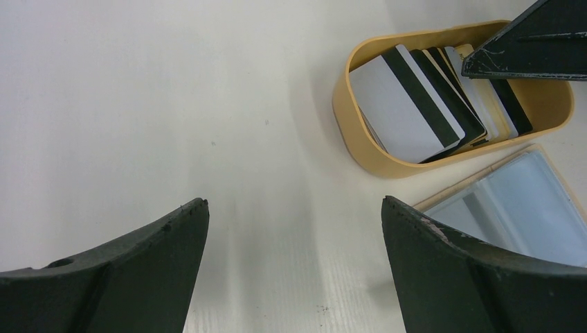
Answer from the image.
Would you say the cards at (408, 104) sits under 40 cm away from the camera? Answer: Yes
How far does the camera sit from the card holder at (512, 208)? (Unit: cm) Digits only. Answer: 23.7
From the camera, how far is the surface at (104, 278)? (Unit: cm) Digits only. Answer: 6.8
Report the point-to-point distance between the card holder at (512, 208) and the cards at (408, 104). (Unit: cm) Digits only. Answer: 12.2
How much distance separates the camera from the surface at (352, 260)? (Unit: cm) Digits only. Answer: 21.2
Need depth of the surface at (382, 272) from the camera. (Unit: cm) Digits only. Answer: 21.3
